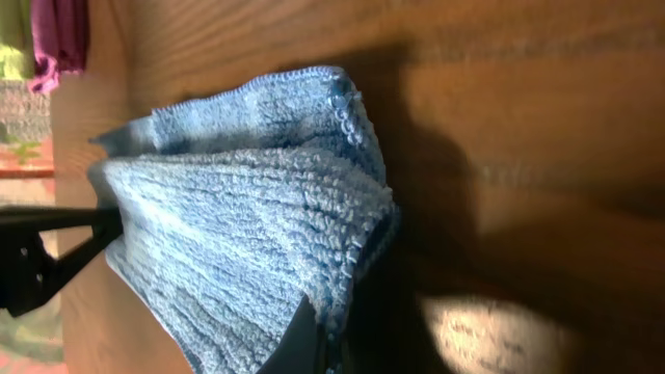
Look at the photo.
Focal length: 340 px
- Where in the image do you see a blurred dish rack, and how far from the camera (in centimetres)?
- I can't answer that: there isn't a blurred dish rack in the photo.
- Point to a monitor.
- The camera can't see the monitor from here.
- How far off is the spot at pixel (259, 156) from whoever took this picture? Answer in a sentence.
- The depth is 11.0 cm.
